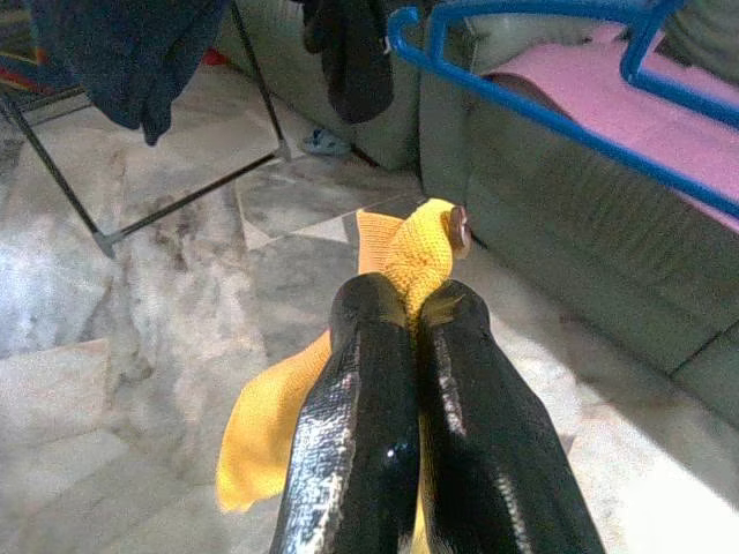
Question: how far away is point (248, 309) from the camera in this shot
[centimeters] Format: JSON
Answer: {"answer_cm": 96.7}

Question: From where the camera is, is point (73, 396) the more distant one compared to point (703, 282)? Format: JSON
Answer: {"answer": true}

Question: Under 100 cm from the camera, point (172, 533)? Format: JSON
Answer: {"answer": true}

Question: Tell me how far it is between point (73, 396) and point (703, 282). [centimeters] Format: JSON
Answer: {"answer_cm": 105.6}

